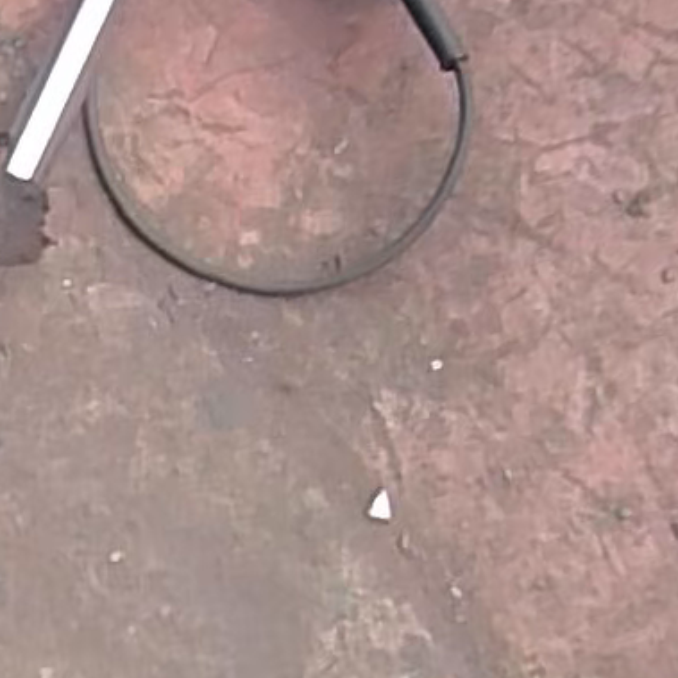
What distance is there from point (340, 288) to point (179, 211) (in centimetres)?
8.3

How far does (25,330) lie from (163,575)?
0.123 meters

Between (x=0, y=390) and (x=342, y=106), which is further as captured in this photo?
(x=342, y=106)

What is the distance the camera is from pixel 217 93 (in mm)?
567

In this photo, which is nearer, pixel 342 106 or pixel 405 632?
pixel 405 632

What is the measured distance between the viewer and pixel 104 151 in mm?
550

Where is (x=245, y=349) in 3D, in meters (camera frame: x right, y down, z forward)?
(-0.042, 0.005, 0.539)

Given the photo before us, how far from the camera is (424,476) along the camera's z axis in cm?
53.8

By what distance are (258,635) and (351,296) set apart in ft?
0.510

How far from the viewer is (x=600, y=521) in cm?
54.4

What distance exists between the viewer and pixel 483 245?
562mm

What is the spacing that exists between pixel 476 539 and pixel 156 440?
5.71 inches

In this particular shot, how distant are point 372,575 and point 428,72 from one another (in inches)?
9.42

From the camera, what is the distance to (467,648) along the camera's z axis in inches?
20.57

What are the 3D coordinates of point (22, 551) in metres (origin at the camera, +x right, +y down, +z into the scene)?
(-0.135, 0.091, 0.503)

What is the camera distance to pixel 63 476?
1.677 feet

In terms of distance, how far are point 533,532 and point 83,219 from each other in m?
0.244

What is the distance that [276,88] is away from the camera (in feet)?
1.872

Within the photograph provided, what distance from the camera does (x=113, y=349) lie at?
528mm

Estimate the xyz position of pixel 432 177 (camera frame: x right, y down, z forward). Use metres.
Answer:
(0.043, -0.076, 0.568)
